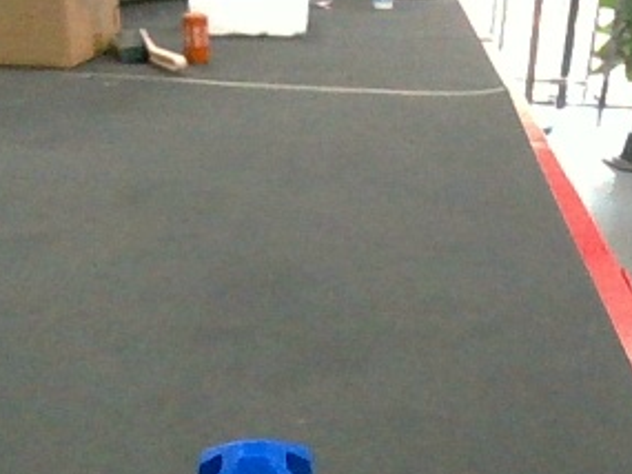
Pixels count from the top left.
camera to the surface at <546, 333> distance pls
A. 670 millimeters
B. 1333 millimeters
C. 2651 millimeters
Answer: A.
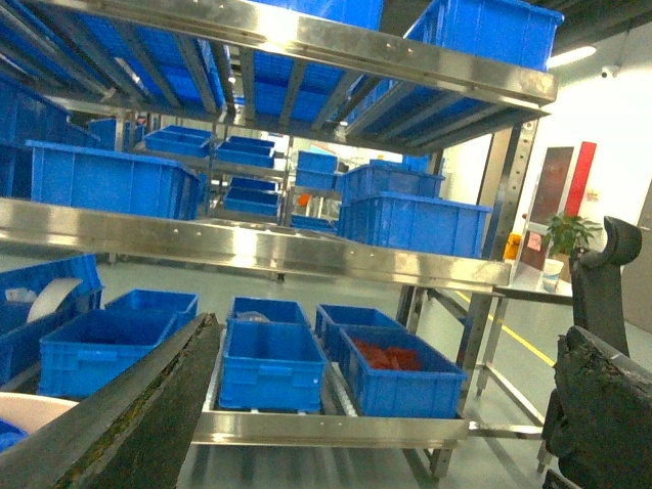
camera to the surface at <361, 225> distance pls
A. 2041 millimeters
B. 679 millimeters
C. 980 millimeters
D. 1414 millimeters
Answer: D.
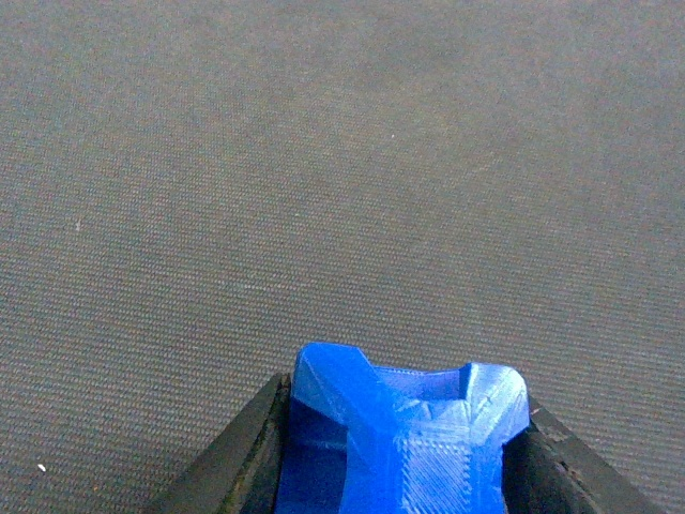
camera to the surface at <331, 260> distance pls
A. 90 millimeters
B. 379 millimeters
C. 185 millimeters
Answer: C.
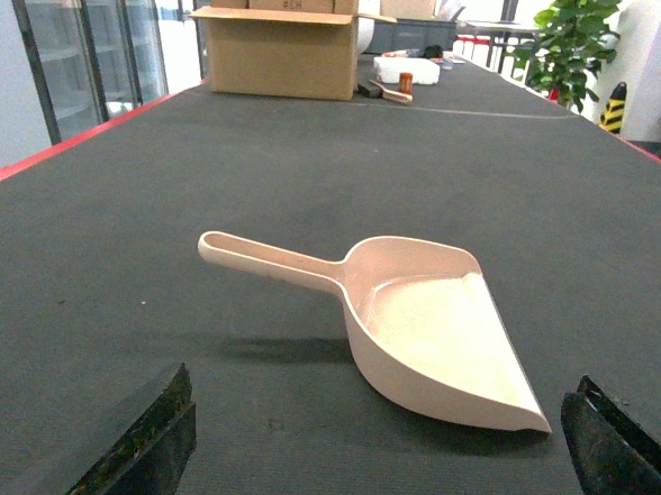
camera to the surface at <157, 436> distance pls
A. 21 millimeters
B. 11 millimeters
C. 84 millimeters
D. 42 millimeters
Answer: C.
